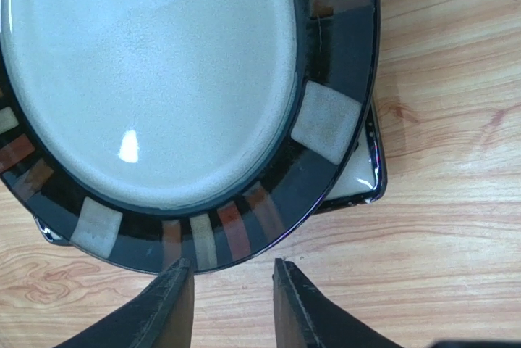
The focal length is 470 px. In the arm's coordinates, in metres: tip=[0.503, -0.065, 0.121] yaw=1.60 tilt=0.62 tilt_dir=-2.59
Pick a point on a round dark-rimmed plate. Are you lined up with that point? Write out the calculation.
Round dark-rimmed plate: pixel (218, 232)
Where the gripper would land if it went straight down: (282, 205)
Offset right in the picture ≈ -0.033 m
Offset up in the picture ≈ -0.019 m
Picture right, in the arm's axes = (cos(yaw), sin(yaw)) = (cos(1.60), sin(1.60)) = (-0.029, 1.000)
Picture up, in the arm's axes = (-sin(yaw), cos(yaw)) = (-1.000, -0.029)
Move = offset right * picture right + offset up * picture up = -0.033 * (-0.029, 1.000) + (-0.019) * (-1.000, -0.029) = (0.020, -0.032) m
Target = tip + move = (0.503, -0.065) + (0.020, -0.032) = (0.523, -0.097) m
Length of the move = sqrt(0.020^2 + (-0.032)^2) = 0.038 m
Lined up (within 0.02 m)? 0.038 >= 0.02, so no
